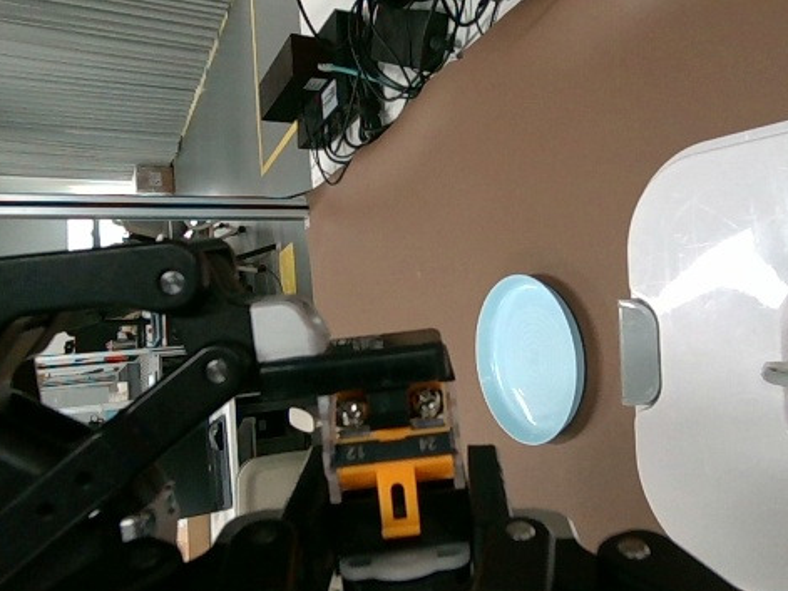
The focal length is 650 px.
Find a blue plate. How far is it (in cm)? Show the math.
Location: (531, 350)
Edges: (531, 277), (531, 444)
Size in the image = 444 - 277 = 167 px
Actual size ≈ 18.2 cm
Distance from the camera = focal length × actual size / size in the image = 650 × 18.2 / 167 = 70.8 cm
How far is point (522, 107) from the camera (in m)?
0.735
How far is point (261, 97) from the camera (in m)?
1.280
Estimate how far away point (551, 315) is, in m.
0.676
